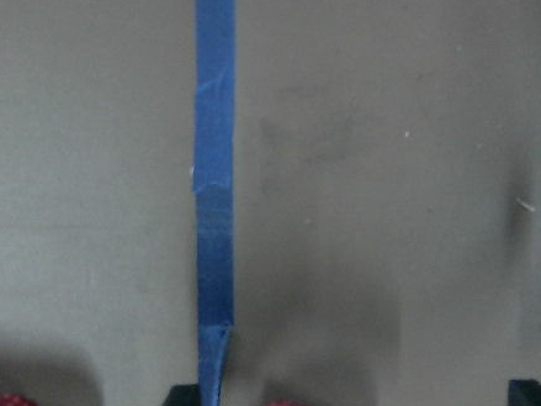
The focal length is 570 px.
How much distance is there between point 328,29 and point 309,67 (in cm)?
1.1

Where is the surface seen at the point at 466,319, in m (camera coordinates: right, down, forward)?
(0.058, 0.034, 0.167)

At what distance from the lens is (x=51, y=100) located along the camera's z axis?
0.494 ft

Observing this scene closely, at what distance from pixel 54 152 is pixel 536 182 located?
13.3cm

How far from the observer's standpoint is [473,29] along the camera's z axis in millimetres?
151

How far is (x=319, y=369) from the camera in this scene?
0.552ft

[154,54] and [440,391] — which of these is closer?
[154,54]

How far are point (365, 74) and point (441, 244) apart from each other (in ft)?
0.175

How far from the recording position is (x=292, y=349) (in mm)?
167

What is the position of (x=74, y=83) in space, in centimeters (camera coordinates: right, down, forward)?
(-5.0, -3.1, 15.0)

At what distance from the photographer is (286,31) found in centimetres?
14.9

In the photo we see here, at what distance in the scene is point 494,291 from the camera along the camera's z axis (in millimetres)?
166

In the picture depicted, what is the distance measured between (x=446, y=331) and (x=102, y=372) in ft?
0.328

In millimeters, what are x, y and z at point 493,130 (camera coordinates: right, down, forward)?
(63, -20, 157)

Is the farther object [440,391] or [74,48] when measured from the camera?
[440,391]

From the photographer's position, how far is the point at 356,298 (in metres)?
0.164

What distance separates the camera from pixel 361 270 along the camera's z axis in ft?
0.535

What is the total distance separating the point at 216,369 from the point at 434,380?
0.214 feet

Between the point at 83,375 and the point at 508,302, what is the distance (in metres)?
0.125

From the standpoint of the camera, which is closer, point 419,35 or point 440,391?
point 419,35

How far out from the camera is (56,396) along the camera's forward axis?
0.547 ft
